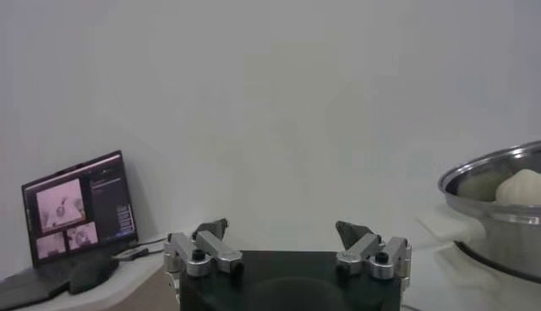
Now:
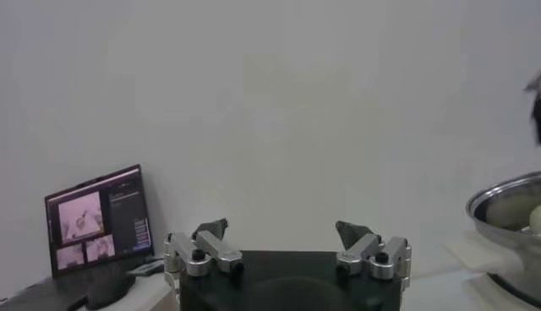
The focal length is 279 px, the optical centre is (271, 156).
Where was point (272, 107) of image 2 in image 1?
[255, 91]
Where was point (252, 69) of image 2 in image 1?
[234, 53]
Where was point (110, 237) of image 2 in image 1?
[92, 224]
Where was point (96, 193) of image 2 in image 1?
[76, 180]
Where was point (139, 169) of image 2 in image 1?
[120, 155]
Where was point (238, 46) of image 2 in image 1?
[220, 29]
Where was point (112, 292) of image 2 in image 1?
[95, 276]
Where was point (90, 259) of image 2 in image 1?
[71, 247]
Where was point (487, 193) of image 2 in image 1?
[458, 170]
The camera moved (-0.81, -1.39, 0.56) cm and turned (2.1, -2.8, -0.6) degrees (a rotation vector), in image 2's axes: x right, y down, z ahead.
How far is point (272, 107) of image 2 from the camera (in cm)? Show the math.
Match in image 1: (255, 91)
Lens distortion: small
Without the rotation = (255, 91) rotated by (-2.1, 2.8, 0.6) degrees = (269, 102)
Disparity in y = 102 - 107 = -5 px, too small to triangulate
Estimated depth ≈ 69.9 cm
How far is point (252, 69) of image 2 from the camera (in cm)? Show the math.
Match in image 1: (234, 53)
Lens distortion: small
Without the rotation = (234, 53) rotated by (-2.1, 2.8, 0.6) degrees = (249, 65)
Disparity in y = 65 - 69 = -4 px, too small to triangulate
Estimated depth ≈ 70.7 cm
